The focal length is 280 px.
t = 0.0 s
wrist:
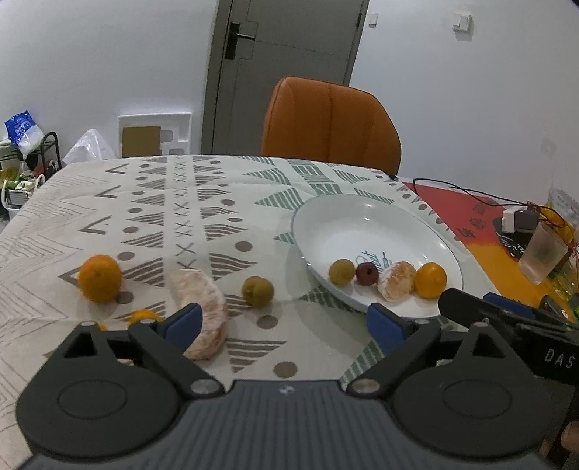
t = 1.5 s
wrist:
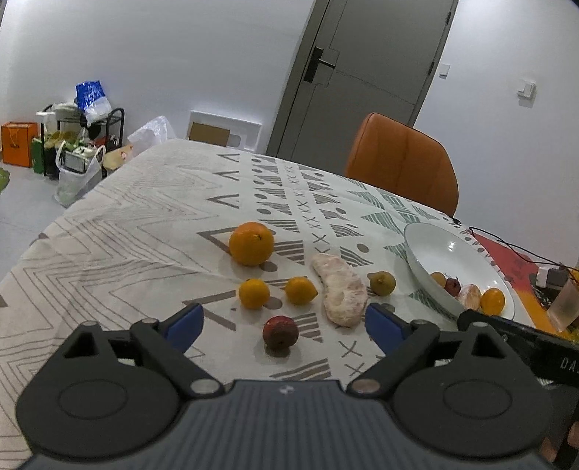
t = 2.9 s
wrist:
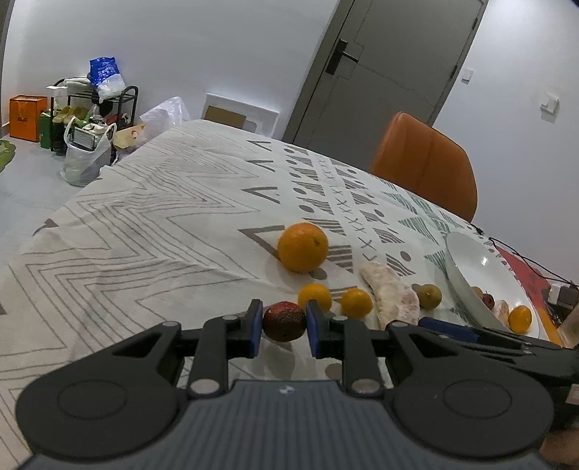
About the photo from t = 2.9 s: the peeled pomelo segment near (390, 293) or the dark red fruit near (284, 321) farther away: peeled pomelo segment
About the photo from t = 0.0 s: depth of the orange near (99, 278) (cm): 18.8
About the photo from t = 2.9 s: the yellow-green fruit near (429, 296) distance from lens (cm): 25.0
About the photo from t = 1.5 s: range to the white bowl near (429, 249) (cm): 39.2
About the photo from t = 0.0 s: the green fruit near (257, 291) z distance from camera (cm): 23.1
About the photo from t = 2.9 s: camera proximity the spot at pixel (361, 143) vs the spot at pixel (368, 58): spot at pixel (368, 58)
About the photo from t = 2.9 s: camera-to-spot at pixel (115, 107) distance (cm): 135.7
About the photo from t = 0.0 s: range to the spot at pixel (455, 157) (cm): 94.0
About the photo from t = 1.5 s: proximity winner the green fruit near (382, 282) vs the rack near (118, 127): green fruit
